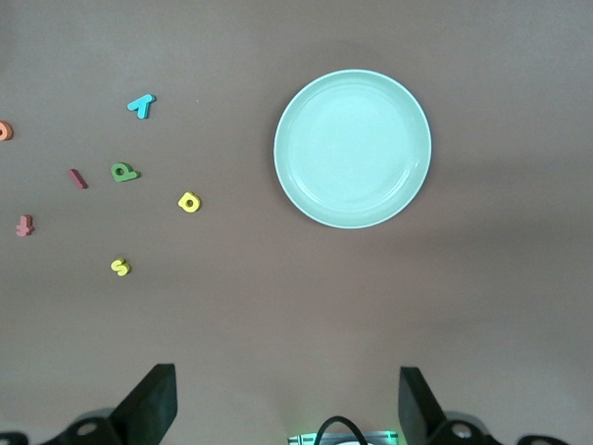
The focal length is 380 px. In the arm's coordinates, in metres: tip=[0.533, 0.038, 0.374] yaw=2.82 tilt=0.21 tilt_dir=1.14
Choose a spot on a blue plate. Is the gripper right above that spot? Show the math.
Blue plate: at (354, 137)
Where the gripper would land: (311, 193)
Offset right in the image ≈ 0.056 m
Offset up in the image ≈ 0.071 m
Image right, in the arm's axes = (cos(yaw), sin(yaw)) = (cos(2.82), sin(2.82)) = (-0.949, 0.316)
Image up, in the arm's axes = (-sin(yaw), cos(yaw)) = (-0.316, -0.949)
Move = offset right × image right + offset up × image up = 0.056 × (-0.949, 0.316) + 0.071 × (-0.316, -0.949) = (-0.076, -0.050) m
New position = tip + move = (0.533, 0.038) + (-0.076, -0.050) = (0.457, -0.012) m
Length of the move = √((-0.076)² + (-0.050)²) = 0.091 m
Lined up (within 0.02 m)? 0.091 ≥ 0.02, so no
